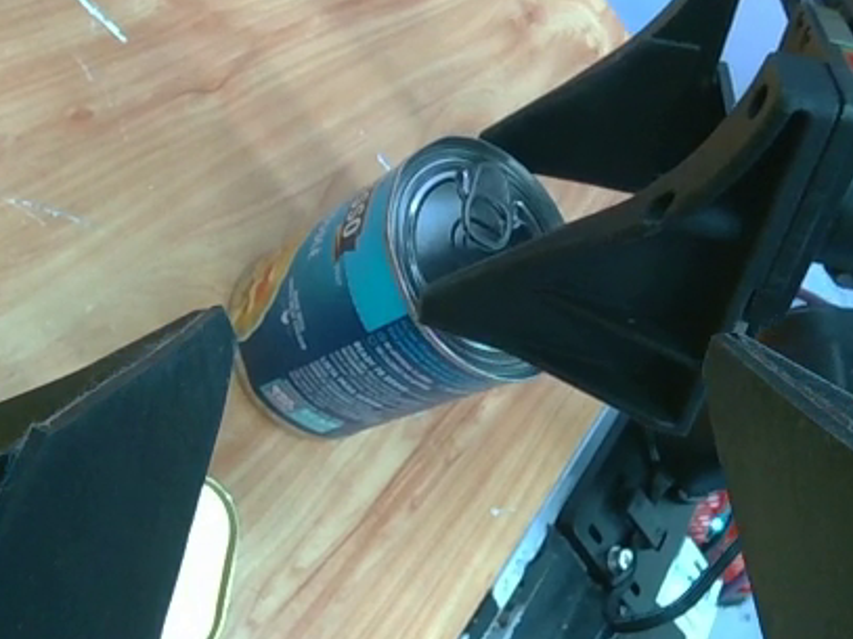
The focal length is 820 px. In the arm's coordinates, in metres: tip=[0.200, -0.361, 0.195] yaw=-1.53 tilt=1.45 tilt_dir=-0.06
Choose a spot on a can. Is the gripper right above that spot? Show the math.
Can: at (338, 359)
Going straight down, the gripper lands at: (119, 506)
Offset right in the image ≈ 0.040 m
Offset up in the image ≈ 0.043 m
Image right, in the arm's axes = (cos(yaw), sin(yaw)) = (cos(-1.53), sin(-1.53)) = (0.041, -0.999)
Image up, in the arm's axes = (-sin(yaw), cos(yaw)) = (0.999, 0.041)
Move = offset right · image right + offset up · image up = 0.040 · (0.041, -0.999) + 0.043 · (0.999, 0.041) = (0.045, -0.038) m
Target = tip + move = (0.200, -0.361) + (0.045, -0.038) = (0.245, -0.399) m
Length of the move = √(0.045² + (-0.038)²) = 0.059 m
Lined up (within 0.02 m)? 0.059 ≥ 0.02, so no
